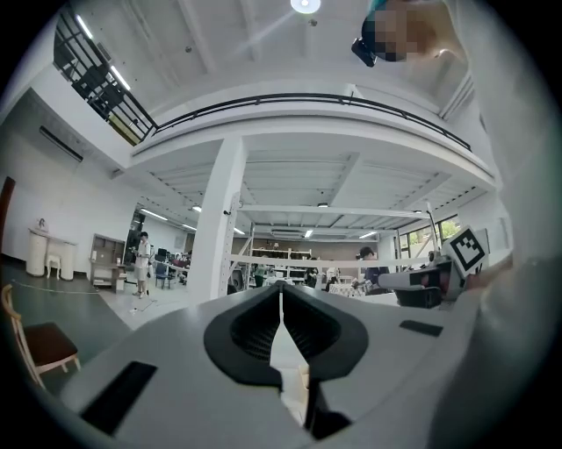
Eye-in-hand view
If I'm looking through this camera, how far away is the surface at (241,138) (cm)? About 124.0 cm.
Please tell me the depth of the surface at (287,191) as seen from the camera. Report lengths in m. Close to 2.854 m.
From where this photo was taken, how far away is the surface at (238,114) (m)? I'd estimate 1.240 m.
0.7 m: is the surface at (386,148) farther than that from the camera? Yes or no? yes
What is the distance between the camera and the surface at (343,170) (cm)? Roughly 201.7 cm from the viewpoint.
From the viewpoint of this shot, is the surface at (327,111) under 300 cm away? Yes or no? yes
